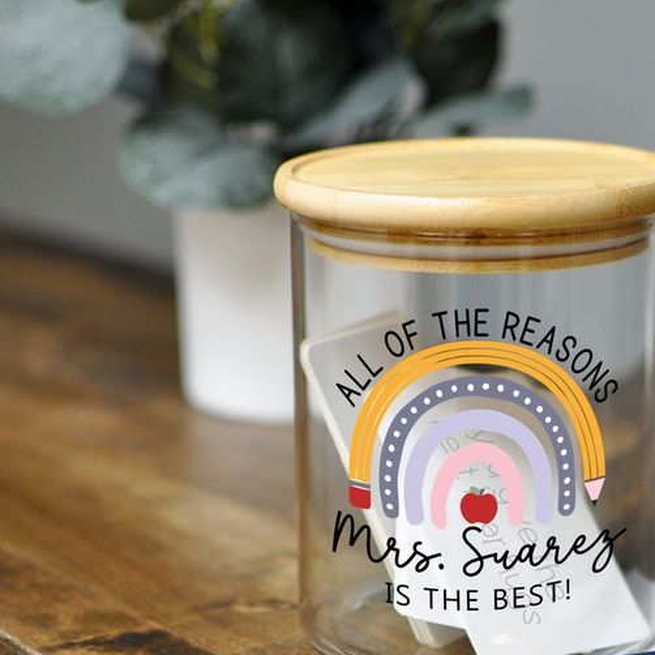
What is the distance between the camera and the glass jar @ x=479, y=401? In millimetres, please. 525
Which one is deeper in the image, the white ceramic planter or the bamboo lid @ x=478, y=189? white ceramic planter
